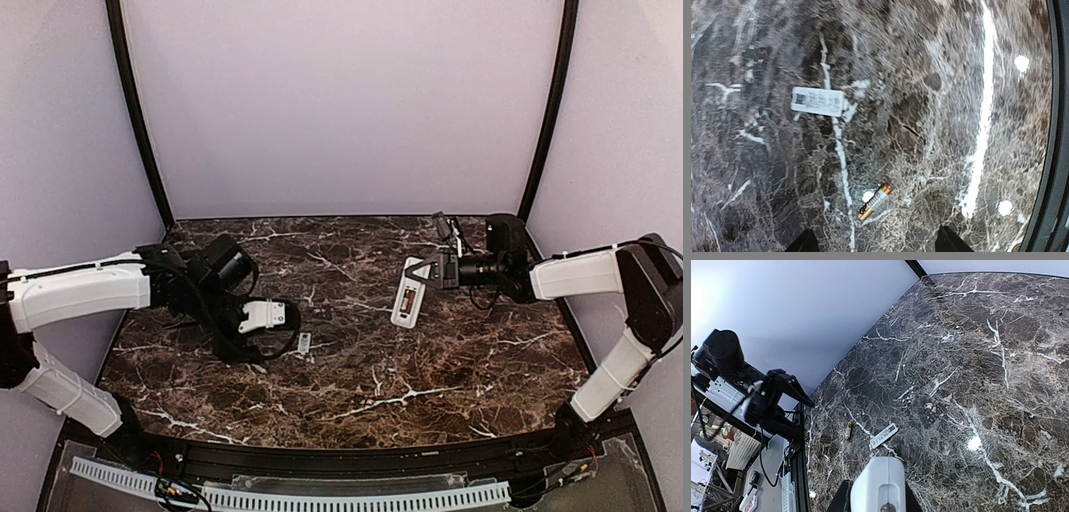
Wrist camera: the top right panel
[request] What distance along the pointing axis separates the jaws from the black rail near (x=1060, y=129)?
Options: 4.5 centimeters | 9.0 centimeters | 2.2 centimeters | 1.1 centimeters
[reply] 9.0 centimeters
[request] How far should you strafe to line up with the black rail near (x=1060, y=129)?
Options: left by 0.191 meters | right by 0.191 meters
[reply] right by 0.191 meters
